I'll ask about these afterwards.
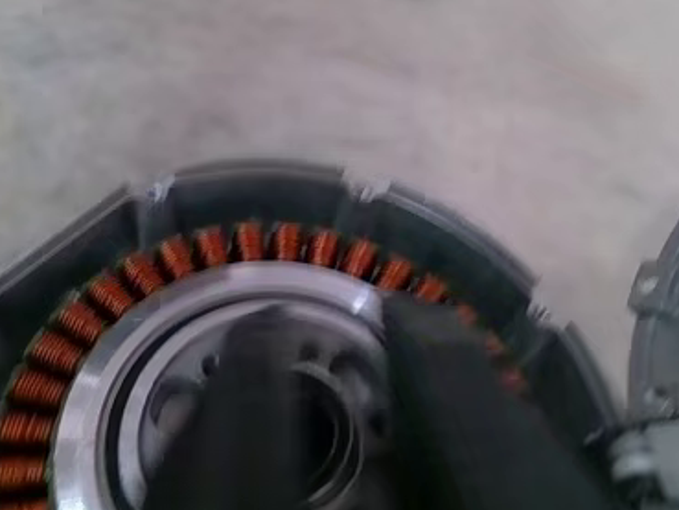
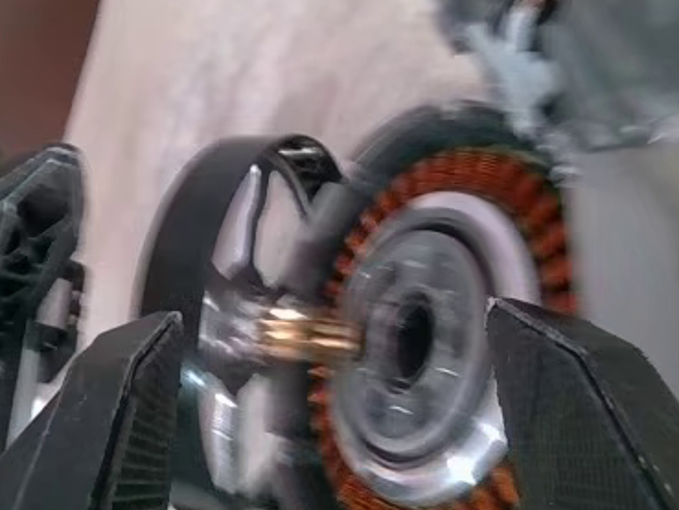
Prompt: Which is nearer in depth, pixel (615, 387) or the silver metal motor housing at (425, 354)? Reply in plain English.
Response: I'd say pixel (615, 387).

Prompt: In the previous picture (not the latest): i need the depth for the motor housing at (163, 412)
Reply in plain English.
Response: Roughly 9.5 cm from the viewpoint.

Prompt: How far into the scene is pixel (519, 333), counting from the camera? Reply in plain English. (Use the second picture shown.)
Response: Pixel (519, 333) sits about 9.6 cm away.

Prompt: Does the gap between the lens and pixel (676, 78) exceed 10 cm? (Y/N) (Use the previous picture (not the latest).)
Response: Y

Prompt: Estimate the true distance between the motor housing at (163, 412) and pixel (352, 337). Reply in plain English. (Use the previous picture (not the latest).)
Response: Estimated: 2.7 cm.

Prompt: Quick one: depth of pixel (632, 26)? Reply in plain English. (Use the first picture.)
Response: I'd estimate 21.2 cm.

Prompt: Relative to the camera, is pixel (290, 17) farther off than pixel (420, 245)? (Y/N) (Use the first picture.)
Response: Y

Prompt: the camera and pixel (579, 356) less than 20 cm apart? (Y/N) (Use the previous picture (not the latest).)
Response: Y

